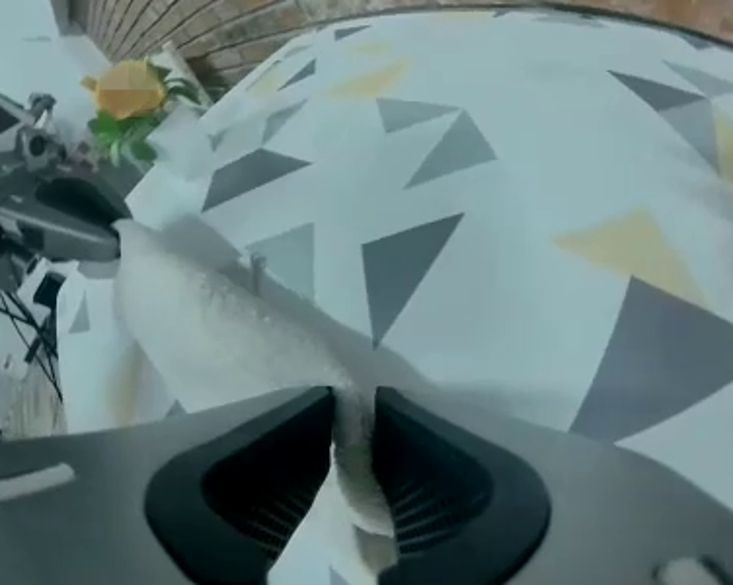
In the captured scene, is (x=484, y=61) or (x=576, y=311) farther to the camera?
(x=484, y=61)

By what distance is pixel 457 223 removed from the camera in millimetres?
148

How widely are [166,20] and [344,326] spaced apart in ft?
3.576

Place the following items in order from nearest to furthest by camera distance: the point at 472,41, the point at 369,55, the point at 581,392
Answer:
the point at 581,392, the point at 472,41, the point at 369,55

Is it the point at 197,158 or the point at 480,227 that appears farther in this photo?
the point at 197,158

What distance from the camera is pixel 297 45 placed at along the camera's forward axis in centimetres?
36.8

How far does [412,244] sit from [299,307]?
0.070 meters

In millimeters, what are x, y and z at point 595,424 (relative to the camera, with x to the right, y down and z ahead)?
(85, 52, 94)

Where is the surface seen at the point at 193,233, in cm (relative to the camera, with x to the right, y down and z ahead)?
(-15.3, -4.9, 23.2)

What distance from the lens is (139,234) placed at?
17.4 centimetres

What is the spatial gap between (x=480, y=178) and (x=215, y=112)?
410 millimetres

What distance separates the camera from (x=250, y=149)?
10.19 inches

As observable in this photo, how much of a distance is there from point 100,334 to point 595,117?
17.50 inches

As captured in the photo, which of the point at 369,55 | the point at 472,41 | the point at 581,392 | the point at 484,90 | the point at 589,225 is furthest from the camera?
the point at 369,55

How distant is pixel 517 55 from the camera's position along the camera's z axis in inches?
7.27

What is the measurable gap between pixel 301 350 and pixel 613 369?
12.9 cm

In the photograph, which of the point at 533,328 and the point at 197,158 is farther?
the point at 197,158

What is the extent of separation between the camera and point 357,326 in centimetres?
14.5

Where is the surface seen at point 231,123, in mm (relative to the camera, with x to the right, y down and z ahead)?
(-172, -210, 311)

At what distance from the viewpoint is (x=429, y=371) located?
0.125 m

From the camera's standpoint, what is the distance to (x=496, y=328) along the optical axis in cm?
12.2

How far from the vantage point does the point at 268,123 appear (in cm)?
27.0

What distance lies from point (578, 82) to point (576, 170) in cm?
9.3
